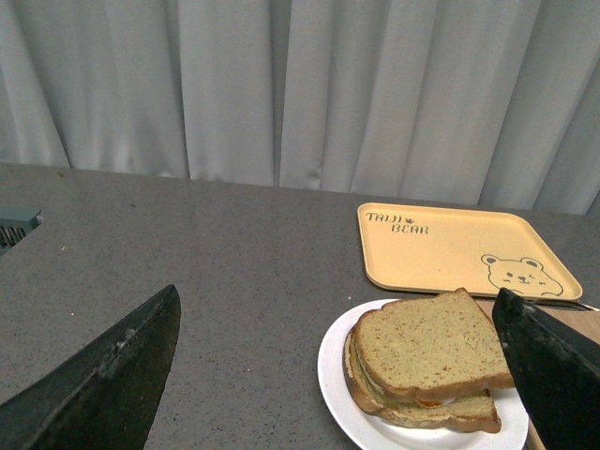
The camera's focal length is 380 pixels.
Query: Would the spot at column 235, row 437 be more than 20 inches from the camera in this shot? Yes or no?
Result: no
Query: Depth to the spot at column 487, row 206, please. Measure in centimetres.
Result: 76.4 centimetres.
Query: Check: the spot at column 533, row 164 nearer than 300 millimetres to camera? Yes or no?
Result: no
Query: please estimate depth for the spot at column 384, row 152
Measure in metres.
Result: About 0.695 metres.
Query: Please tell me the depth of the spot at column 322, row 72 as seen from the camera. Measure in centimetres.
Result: It's about 62.8 centimetres away.
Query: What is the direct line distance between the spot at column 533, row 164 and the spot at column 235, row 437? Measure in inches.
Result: It comes to 27.1 inches.
